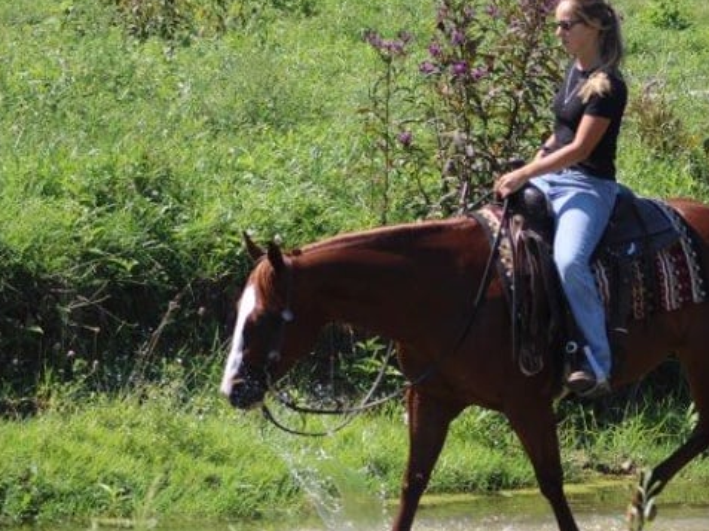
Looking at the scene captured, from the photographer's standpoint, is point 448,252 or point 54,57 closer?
point 448,252

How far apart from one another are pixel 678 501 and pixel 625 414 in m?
1.66

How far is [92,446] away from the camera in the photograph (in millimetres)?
18146

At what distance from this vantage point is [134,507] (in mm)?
17425

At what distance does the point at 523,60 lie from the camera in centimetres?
2139

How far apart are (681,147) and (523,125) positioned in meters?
3.72

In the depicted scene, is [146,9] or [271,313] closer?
[271,313]

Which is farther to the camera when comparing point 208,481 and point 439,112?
point 439,112

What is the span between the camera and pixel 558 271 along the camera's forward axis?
16.0m

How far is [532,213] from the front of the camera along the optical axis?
16.1 m

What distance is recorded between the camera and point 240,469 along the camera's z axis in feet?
60.3

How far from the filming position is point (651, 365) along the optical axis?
17.3 metres

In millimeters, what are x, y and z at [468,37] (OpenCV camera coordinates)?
(731, -1452, 21519)

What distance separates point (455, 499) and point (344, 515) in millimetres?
1308

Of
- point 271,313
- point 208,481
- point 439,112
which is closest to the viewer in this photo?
point 271,313

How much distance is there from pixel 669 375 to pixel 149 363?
3.62 meters

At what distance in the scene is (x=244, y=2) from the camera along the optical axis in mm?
32067

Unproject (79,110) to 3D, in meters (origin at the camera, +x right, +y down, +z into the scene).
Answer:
(-2.03, -1.14, 24.90)

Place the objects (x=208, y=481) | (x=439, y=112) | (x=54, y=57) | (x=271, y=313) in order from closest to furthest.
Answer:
(x=271, y=313)
(x=208, y=481)
(x=439, y=112)
(x=54, y=57)

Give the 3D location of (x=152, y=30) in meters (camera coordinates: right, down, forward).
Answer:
(-1.80, -2.10, 30.12)

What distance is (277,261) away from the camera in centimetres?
1495

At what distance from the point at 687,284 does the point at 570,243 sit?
4.27ft

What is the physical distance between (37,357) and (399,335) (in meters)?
4.44
